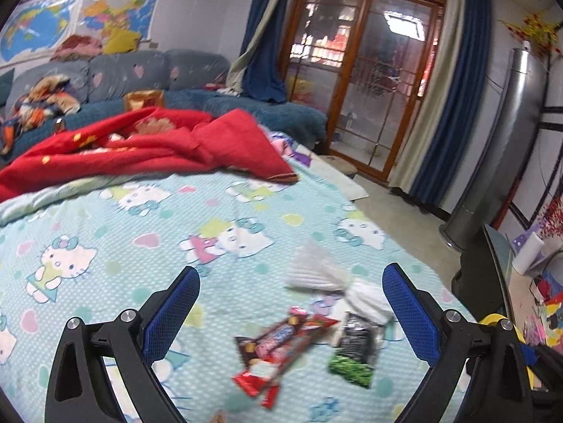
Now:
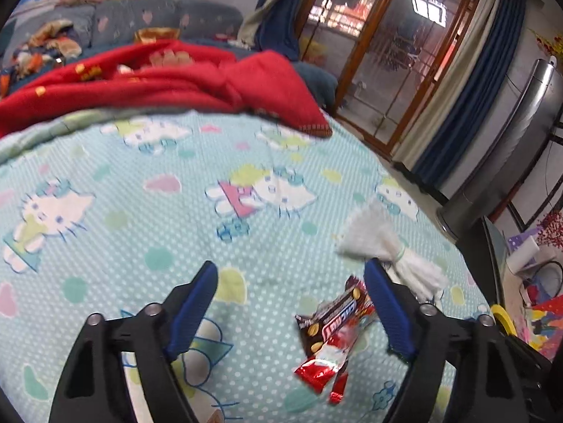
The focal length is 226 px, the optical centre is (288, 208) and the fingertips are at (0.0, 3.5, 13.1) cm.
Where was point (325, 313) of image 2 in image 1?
[260, 335]
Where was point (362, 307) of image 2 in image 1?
[300, 331]
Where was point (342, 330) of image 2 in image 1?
[278, 350]
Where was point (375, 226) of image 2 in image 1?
[316, 263]
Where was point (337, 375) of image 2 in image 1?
[270, 386]
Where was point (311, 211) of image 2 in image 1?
[266, 253]
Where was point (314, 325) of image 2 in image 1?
[250, 344]
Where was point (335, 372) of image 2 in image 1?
[266, 382]
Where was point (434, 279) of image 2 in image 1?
[388, 305]
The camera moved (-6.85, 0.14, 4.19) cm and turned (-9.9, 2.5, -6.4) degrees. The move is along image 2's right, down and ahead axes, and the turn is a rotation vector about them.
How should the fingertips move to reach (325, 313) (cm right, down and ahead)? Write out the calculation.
Same point in image 1: (260, 335)
Lens distortion: too large to triangulate
Depth ≈ 14.7 cm
Right of the camera ≈ 2.7 cm
Down from the camera ≈ 7.5 cm
Offset = (right, down, depth) − fingertips = (2.7, 7.5, 14.7) − (0.0, 3.5, 13.1) = (2.7, 4.0, 1.6) cm
Between the fingers? no
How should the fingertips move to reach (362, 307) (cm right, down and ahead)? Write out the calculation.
Same point in image 1: (300, 331)
Lens distortion: too large to triangulate
Depth ≈ 15.9 cm
Right of the camera ≈ 5.8 cm
Down from the camera ≈ 7.8 cm
Offset = (right, down, depth) − fingertips = (5.8, 7.8, 15.9) − (0.0, 3.5, 13.1) = (5.8, 4.3, 2.8) cm
Between the fingers? no
